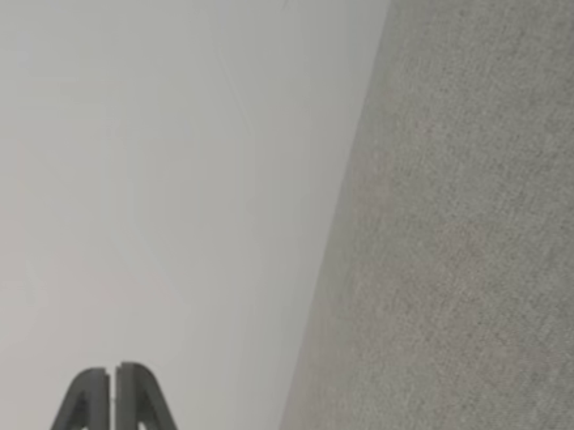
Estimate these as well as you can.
Q: Taking 20 inches as the threshold, is point (394, 97) beyond it from the camera? (Y/N)
A: N
Q: What's the distance from my viewpoint to point (47, 59)? Measure in inches. A rough figure will do. Answer in a sentence.
A: As far as I can tell, point (47, 59) is 18 inches from the camera.
Q: From this vantage point, how far off is point (430, 397)? Measure in inches. A rough figure will do. Answer in a sentence.
A: The photo places point (430, 397) at a depth of 11 inches.
Q: does point (509, 353) sit closer to the lens than point (404, 205) does
(Y/N)
A: Y
Q: what is distance between point (569, 313) and point (430, 397)
Measure in inches. A rough figure will do. Answer in a sentence.
A: The real-world distance between point (569, 313) and point (430, 397) is approximately 3 inches.
Q: Tell me the distance from the viewpoint to point (437, 105). Measure in inches. A rough figure will do. Answer in a sentence.
A: From the viewpoint of this photo, point (437, 105) is 12 inches away.
